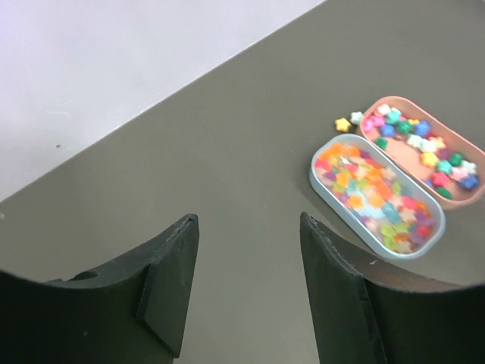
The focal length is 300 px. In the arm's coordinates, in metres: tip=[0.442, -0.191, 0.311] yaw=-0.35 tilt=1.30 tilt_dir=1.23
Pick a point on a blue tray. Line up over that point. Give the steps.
Blue tray: pixel (314, 176)
Where the gripper would land: (265, 283)
Offset right in the picture ≈ 0.076 m
Offset up in the picture ≈ 0.145 m
Picture right, in the arm's axes = (cos(yaw), sin(yaw)) = (cos(-0.35), sin(-0.35)) = (0.939, -0.343)
Picture up, in the arm's axes = (-sin(yaw), cos(yaw)) = (0.343, 0.939)
Move = offset right × picture right + offset up × picture up = 0.076 × (0.939, -0.343) + 0.145 × (0.343, 0.939) = (0.121, 0.110) m
Target = tip + move = (0.442, -0.191) + (0.121, 0.110) = (0.563, -0.081) m
Distance to move = √(0.121² + 0.110²) = 0.164 m
Lined up before the move (within 0.02 m)? 0.164 ≥ 0.02, so no
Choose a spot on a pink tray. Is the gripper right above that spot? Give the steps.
Pink tray: pixel (443, 127)
Where the gripper would land: (265, 283)
Offset right in the picture ≈ 0.277 m
Offset up in the picture ≈ 0.216 m
Picture right, in the arm's axes = (cos(yaw), sin(yaw)) = (cos(-0.35), sin(-0.35)) = (0.939, -0.343)
Picture up, in the arm's axes = (-sin(yaw), cos(yaw)) = (0.343, 0.939)
Move = offset right × picture right + offset up × picture up = 0.277 × (0.939, -0.343) + 0.216 × (0.343, 0.939) = (0.334, 0.108) m
Target = tip + move = (0.442, -0.191) + (0.334, 0.108) = (0.776, -0.083) m
Distance to move = √(0.334² + 0.108²) = 0.351 m
Lined up (within 0.02 m)? 0.351 ≥ 0.02, so no
